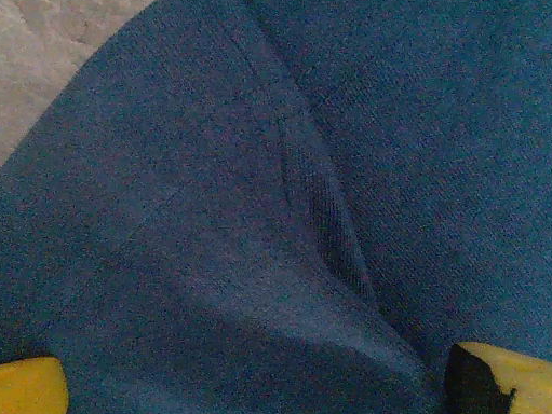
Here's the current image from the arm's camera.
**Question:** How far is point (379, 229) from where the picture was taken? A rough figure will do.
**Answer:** 9 cm

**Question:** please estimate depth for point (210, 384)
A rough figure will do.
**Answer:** 9 cm

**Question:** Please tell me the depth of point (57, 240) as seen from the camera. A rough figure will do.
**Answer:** 8 cm

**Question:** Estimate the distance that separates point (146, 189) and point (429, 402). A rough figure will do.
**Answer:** 8 cm

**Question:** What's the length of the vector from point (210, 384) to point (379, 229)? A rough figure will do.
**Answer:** 5 cm

